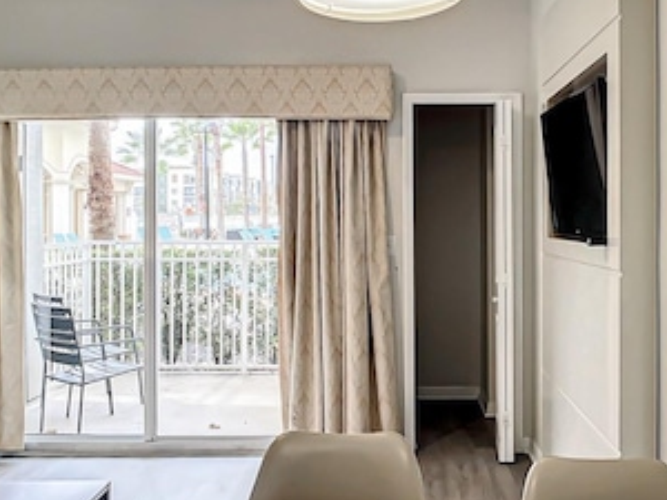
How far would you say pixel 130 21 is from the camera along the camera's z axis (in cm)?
485

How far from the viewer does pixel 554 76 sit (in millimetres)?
3653

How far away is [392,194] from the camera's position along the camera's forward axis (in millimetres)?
4711

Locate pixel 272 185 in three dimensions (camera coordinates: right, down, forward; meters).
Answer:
(-0.37, -0.41, 4.96)

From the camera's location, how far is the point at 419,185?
6.13 m

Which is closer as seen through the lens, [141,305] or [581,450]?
[581,450]

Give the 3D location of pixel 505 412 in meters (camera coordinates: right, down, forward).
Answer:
(1.02, 0.95, 4.44)

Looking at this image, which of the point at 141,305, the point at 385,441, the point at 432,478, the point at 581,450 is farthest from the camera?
the point at 141,305

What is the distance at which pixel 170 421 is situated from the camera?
512 centimetres

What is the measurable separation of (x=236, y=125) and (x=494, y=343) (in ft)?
7.45

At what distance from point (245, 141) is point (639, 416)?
126 inches

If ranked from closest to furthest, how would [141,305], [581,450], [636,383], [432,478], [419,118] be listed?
[636,383]
[581,450]
[432,478]
[141,305]
[419,118]

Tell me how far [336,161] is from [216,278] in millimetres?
1191

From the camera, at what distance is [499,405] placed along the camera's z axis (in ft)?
14.9

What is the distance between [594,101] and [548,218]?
1.43 meters

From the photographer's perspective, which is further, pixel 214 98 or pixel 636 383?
pixel 214 98

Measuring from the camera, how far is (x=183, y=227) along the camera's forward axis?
5.09 meters

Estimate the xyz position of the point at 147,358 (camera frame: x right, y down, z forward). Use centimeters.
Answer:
(-113, 67, 501)

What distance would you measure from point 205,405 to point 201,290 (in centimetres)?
75

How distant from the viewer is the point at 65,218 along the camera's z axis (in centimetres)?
516

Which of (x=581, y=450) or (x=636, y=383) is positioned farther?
(x=581, y=450)

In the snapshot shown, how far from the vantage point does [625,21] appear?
240 centimetres

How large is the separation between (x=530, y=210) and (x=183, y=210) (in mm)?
2190
